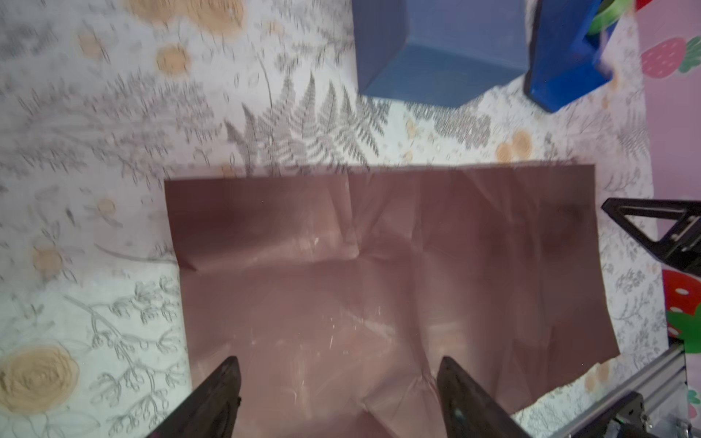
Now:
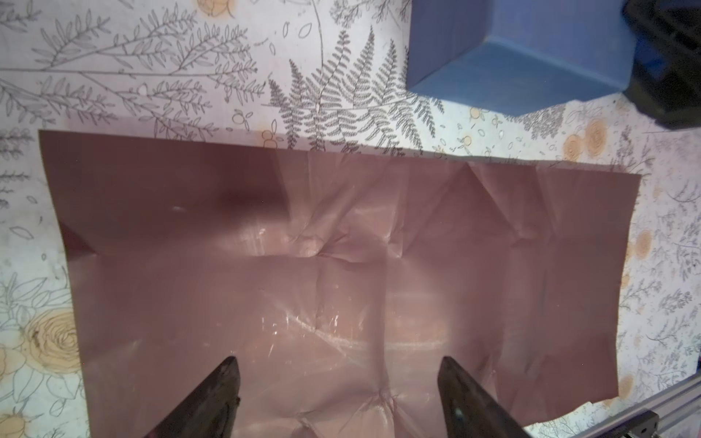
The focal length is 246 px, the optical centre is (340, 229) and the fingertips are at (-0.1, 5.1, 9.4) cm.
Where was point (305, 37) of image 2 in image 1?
[254, 84]
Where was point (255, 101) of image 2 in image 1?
[213, 139]
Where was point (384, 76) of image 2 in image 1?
[327, 109]
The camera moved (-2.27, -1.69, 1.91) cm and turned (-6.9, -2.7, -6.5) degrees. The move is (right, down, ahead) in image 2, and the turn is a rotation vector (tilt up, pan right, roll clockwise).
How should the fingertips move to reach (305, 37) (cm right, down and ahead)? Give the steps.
In image 1: (254, 84)
Lens distortion: small
With the camera's turn undone = (254, 84) rotated by (6.9, 2.7, 6.5) degrees = (280, 34)
Parallax in x = 280 - 305 = -25 px
Pixels from centre = 280 - 340 = -60 px
Depth = (focal length * move right - pixels from centre * move ahead) / parallax = (246 * (-2.27) - (-60) * 1.91) / (-25) = (-558.42 - (-114.6)) / (-25) = -443.82 / (-25) = 17.8 cm
Right of the camera ~ -2.5 cm
Down from the camera ~ -13.2 cm
Offset = (right, down, depth) - fingertips = (-2.5, -13.2, 17.8) - (-0.1, 5.1, 9.4) = (-2.4, -18.3, 8.4) cm
Between the fingers? no
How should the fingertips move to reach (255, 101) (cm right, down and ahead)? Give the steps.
In image 1: (213, 139)
Lens distortion: small
With the camera's turn undone = (213, 139) rotated by (6.9, 2.7, 6.5) degrees = (234, 92)
Parallax in x = 234 - 255 = -21 px
Pixels from centre = 234 - 340 = -106 px
Depth = (focal length * move right - pixels from centre * move ahead) / parallax = (246 * (-2.27) - (-106) * 1.91) / (-21) = (-558.42 - (-202.46)) / (-21) = -355.96 / (-21) = 17.0 cm
Right of the camera ~ -5.9 cm
Down from the camera ~ -8.4 cm
Offset = (right, down, depth) - fingertips = (-5.9, -8.4, 17.0) - (-0.1, 5.1, 9.4) = (-5.8, -13.5, 7.6) cm
Between the fingers? no
